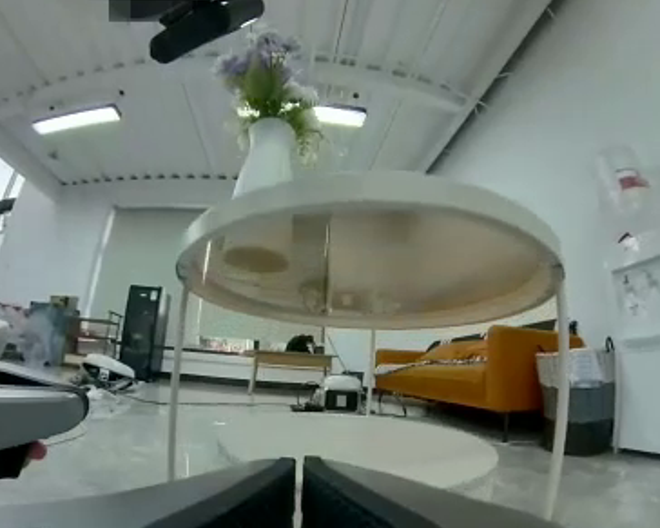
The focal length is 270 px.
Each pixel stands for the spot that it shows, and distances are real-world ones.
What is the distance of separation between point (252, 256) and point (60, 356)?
4.275 meters

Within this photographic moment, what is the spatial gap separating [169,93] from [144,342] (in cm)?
273.5

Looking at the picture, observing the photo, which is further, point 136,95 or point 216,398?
point 136,95

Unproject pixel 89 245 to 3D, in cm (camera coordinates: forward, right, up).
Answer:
(348.3, -374.7, 48.5)

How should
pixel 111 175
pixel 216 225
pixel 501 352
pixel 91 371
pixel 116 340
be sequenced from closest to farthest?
pixel 216 225 < pixel 501 352 < pixel 91 371 < pixel 116 340 < pixel 111 175

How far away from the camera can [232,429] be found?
13.03 inches

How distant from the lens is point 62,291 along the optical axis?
3162 millimetres

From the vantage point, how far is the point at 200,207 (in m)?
3.998

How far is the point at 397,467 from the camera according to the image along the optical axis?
0.234 m

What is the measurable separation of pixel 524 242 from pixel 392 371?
7.270ft

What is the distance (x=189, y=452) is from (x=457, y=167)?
10.815 feet

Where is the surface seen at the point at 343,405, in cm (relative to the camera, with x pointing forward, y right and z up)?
(169.5, 10.7, -95.5)

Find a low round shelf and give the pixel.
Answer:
[359, 447]

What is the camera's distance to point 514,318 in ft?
5.989

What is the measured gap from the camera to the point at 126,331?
2.507 m

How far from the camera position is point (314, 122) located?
0.463 metres

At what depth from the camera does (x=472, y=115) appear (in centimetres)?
262.5

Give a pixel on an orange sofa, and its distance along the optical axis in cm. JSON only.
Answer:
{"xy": [486, 367], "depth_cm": 114.9}

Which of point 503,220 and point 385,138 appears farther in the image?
point 385,138
